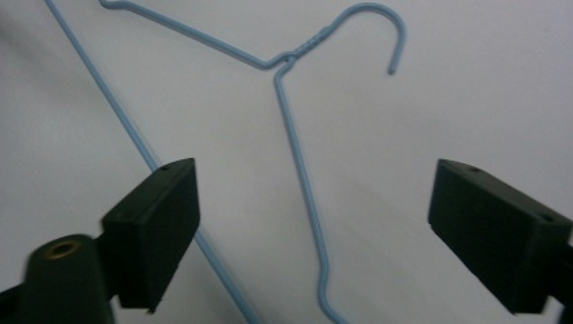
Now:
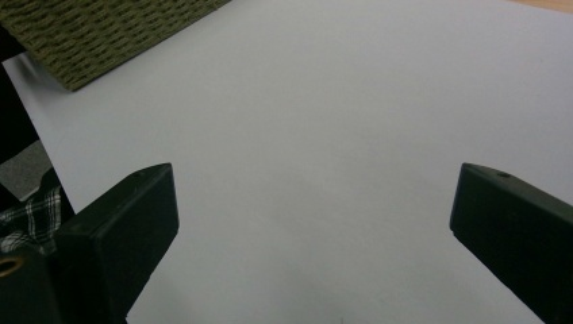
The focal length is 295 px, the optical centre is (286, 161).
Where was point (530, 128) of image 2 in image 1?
[514, 140]
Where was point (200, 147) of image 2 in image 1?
[65, 148]
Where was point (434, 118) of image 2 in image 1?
[397, 115]
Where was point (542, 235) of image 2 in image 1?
on the gripper
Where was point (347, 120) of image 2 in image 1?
[280, 112]
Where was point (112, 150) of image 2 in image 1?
out of view
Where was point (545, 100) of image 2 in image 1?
[539, 96]
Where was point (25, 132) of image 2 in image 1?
out of view
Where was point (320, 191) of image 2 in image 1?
[237, 227]
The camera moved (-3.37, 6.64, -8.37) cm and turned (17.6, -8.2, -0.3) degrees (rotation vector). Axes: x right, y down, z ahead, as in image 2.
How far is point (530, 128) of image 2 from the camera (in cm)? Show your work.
In image 1: (514, 140)
Lens distortion: small
Without the rotation = (514, 140) rotated by (-17.6, 8.2, 0.3) degrees = (599, 237)
Disparity in y = 237 - 128 = 109 px
Pixels from centre = 237 - 161 = 76 px
Depth = (focal length * move down - pixels from centre * move ahead) / disparity = (295 * 6.64 - 76 * (-8.37)) / 109 = (1958.8 - (-636.12)) / 109 = 2594.92 / 109 = 23.8 cm
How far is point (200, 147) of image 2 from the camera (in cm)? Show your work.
In image 1: (65, 148)
Lens distortion: small
Without the rotation = (65, 148) rotated by (-17.6, 8.2, 0.3) degrees = (119, 237)
Disparity in y = 237 - 147 = 90 px
Pixels from centre = 237 - 161 = 76 px
Depth = (focal length * move down - pixels from centre * move ahead) / disparity = (295 * 6.64 - 76 * (-8.37)) / 90 = (1958.8 - (-636.12)) / 90 = 2594.92 / 90 = 28.8 cm
